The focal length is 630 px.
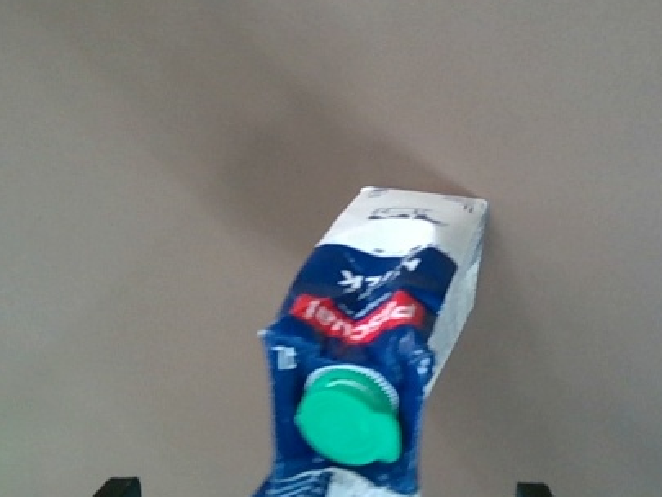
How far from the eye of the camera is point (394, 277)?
0.788 feet

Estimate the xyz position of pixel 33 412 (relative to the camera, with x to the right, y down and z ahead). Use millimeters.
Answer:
(-236, 131, 516)

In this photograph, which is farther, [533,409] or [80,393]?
[80,393]

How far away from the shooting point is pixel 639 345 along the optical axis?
1.166 ft

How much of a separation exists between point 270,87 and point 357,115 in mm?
53

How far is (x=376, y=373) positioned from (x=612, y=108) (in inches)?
8.15

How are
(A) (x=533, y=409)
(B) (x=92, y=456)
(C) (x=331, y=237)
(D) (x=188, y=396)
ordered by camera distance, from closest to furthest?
(C) (x=331, y=237)
(A) (x=533, y=409)
(D) (x=188, y=396)
(B) (x=92, y=456)

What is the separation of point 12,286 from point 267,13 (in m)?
0.279

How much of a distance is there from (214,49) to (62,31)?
0.098 metres

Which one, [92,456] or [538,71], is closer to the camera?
[538,71]

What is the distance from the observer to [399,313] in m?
0.214

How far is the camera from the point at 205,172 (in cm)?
39.7

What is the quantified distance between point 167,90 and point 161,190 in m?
0.063

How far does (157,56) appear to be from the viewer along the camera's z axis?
1.248 ft

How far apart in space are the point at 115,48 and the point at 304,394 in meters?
0.273

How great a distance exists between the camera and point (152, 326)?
451 millimetres

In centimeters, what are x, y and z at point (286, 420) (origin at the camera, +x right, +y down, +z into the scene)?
(-1.4, 5.8, 21.2)

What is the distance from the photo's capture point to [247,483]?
47.8 centimetres

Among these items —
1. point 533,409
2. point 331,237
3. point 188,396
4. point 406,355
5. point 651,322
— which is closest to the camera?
point 406,355

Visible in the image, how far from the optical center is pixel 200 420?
1.541 feet

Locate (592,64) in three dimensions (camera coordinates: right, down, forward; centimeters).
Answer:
(13.3, -9.3, 31.3)

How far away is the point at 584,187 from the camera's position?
33.4 centimetres

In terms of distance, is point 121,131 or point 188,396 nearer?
point 121,131
